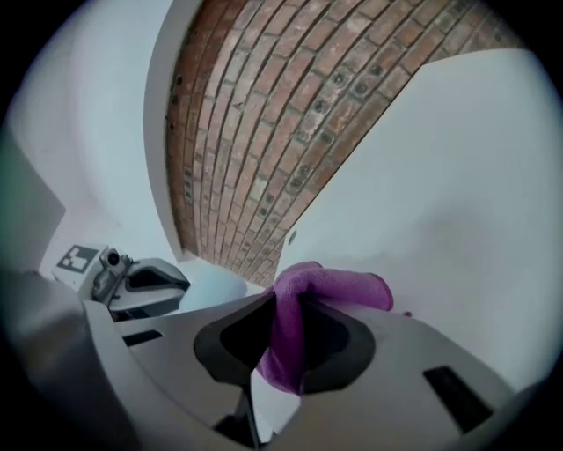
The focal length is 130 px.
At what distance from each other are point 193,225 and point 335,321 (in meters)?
0.972

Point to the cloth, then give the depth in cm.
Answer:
[339,287], 9.0 cm

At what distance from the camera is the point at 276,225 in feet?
2.059

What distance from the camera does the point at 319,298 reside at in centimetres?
9.1

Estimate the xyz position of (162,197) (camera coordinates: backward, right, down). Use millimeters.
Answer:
(-546, -648, -160)

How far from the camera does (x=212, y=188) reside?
0.560 metres

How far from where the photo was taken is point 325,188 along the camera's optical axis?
1.429ft

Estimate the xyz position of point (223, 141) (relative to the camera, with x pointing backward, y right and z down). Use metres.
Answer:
(-0.407, -0.224, -0.314)

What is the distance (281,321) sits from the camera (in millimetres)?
94

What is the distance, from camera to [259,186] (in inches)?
19.84

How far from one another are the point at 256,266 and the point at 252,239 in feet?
1.005

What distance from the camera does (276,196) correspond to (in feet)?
1.711

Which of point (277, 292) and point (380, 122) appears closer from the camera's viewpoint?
point (277, 292)

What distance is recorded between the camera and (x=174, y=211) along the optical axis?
0.746m

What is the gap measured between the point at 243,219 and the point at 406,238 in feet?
2.098

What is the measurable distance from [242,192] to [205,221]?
374 millimetres

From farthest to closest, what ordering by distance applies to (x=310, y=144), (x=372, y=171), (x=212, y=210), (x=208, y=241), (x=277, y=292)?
(x=208, y=241), (x=212, y=210), (x=310, y=144), (x=372, y=171), (x=277, y=292)

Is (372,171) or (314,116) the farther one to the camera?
(314,116)
